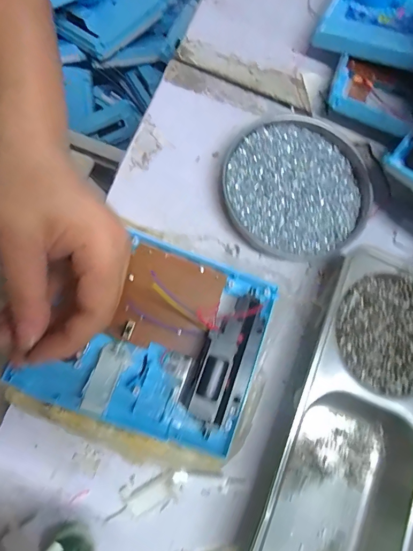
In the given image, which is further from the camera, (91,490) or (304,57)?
(304,57)

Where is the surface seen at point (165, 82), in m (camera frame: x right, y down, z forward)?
(-0.041, -0.189, 0.355)

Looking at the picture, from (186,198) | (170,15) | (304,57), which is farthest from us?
(170,15)

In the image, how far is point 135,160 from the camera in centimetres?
33.6

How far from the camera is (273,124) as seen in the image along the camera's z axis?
34.4 cm

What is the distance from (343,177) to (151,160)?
7.14 inches

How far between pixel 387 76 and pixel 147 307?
0.315 m

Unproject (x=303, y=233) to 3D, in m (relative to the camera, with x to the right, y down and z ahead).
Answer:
(0.088, -0.038, 0.330)

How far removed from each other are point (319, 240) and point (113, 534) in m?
0.287

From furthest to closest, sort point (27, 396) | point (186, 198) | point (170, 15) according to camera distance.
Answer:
1. point (170, 15)
2. point (186, 198)
3. point (27, 396)

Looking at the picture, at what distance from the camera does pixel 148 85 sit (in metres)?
0.695

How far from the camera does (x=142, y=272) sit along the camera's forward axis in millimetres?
275

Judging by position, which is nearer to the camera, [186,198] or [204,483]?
[204,483]

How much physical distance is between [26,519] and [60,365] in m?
0.116

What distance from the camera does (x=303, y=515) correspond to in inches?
11.22

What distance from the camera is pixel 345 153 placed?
35.0 cm

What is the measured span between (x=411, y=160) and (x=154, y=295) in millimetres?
241

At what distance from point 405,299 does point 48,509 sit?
1.051 ft

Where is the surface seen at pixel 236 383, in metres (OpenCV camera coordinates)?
(0.021, 0.076, 0.257)

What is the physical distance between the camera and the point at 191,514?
0.280 metres

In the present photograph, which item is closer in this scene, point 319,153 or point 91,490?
point 91,490

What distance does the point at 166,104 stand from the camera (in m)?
0.354

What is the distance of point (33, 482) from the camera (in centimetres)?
27.0
